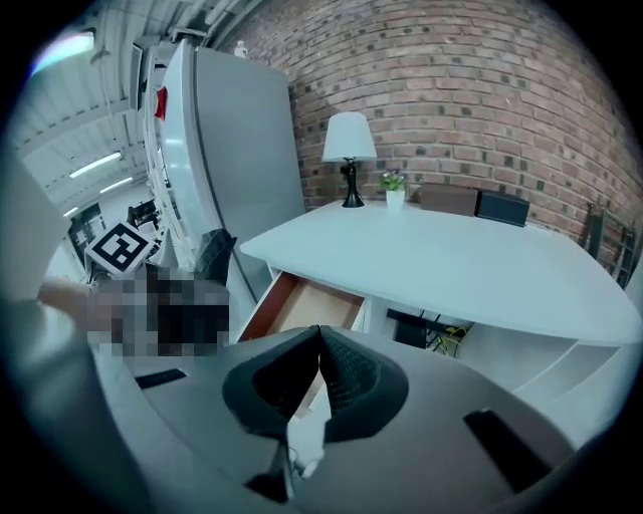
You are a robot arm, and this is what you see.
Is the drawer seen at 300,307 more than 0.23 m from where the picture was taken? Reply YES or NO. YES.
Which is nearer in depth, pixel 444,349 or pixel 187,199? pixel 187,199
Pixel 330,253 to the drawer seen at 300,307, how far (m)? 0.265
Quick one: depth of pixel 265,239 (m)? 0.397
Estimate how far from the lens pixel 268,182 is. (Unit: m) 0.599
what is distance of pixel 398,235 to the camera
(Unit: m) 0.328
how far away is pixel 330,253 from the camera in this shot
(Unit: m) 0.293
Pixel 281,279: less than 0.6 m from camera? Reply YES or NO. YES.
